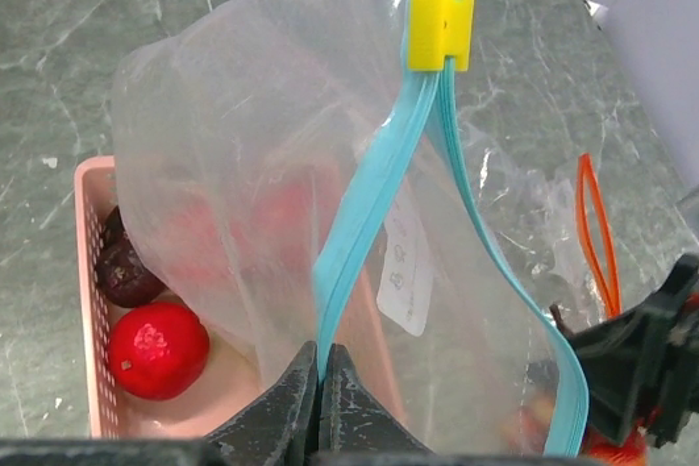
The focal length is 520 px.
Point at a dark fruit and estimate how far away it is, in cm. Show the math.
Position in the image: (127, 266)
Edge pixels: (104, 251), (144, 303)
Size in the image = sqrt((144 - 104)**2 + (303 - 251)**2) = 66 px
Real size ~ 4.8 cm
Depth = focal length * real size / size in the image = 520 * 4.8 / 66 = 37.8 cm
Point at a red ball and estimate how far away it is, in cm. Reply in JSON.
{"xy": [158, 350], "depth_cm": 36.4}
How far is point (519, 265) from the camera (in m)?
0.573
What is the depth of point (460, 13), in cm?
9.5
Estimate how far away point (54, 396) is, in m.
0.396
